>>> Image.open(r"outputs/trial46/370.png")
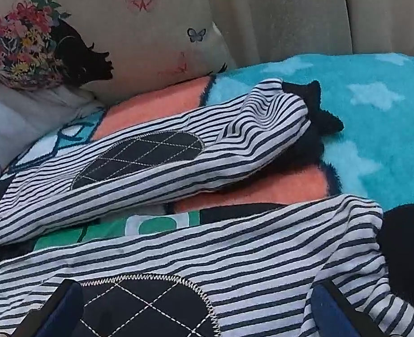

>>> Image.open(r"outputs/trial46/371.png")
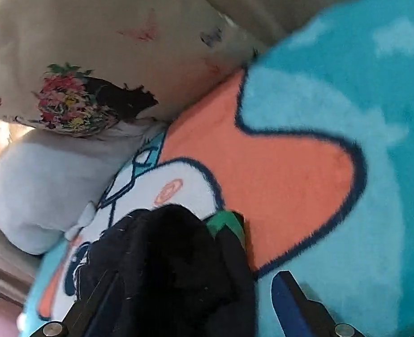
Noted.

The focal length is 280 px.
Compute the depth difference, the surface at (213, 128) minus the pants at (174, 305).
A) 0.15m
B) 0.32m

A

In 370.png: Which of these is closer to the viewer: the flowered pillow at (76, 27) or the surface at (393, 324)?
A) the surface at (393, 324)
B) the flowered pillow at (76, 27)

A

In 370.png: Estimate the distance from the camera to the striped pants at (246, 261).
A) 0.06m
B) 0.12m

B

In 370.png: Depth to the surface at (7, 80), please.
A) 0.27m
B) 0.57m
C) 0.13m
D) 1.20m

A

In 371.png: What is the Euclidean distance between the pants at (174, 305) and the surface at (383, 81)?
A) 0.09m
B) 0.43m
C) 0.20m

C

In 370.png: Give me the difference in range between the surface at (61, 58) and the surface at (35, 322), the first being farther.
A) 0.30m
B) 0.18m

B

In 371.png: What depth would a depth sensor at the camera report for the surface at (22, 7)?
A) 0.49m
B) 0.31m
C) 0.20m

C

